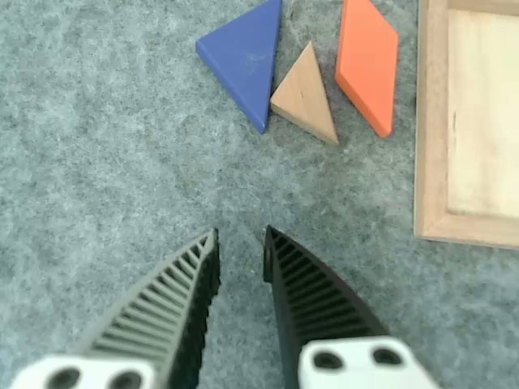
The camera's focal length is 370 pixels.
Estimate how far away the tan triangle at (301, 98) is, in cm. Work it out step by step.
Actual size ≈ 2.4 cm
Edges: (271, 107), (325, 92)
Size in pixels = √((325 − 271)² + (107 − 92)²) = 56 px
Distance from the camera = focal length × actual size ÷ size in pixels = 370 × 2.4 ÷ 56 = 15.9 cm
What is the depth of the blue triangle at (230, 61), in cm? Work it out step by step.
Actual size ≈ 3.2 cm
Edges: (201, 58), (274, 67)
Size in pixels = √((274 − 201)² + (67 − 58)²) = 74 px
Distance from the camera = focal length × actual size ÷ size in pixels = 370 × 3.2 ÷ 74 = 16.0 cm
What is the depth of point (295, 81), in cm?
15.7
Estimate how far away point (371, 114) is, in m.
0.154
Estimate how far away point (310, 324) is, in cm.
8.8
